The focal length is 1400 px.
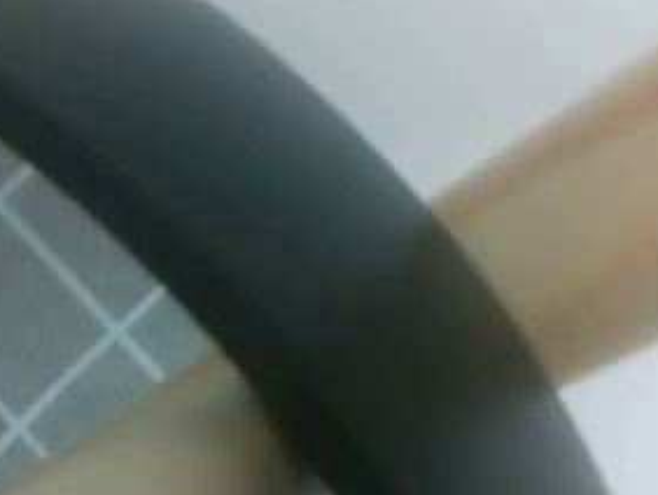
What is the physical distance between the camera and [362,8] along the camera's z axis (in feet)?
1.270

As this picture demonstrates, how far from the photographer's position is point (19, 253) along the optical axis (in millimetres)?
396

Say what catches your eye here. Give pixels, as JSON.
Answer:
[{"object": "headband", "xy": [124, 108]}]

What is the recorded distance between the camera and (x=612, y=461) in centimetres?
40.0

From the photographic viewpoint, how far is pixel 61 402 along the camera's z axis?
15.13 inches

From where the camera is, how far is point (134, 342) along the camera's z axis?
0.403 metres

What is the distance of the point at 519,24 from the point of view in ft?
1.222
